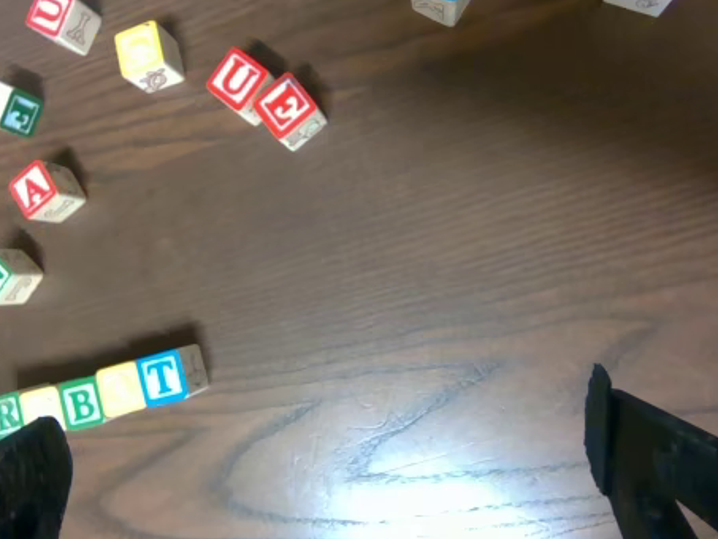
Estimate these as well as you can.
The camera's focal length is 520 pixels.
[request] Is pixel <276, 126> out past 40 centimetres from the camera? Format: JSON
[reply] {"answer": false}
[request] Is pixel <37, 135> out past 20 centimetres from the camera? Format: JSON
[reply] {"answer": true}
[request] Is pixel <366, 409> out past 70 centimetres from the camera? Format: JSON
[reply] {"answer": false}
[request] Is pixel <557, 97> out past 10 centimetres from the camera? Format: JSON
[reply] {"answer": true}
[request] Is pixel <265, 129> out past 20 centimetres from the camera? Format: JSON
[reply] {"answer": true}
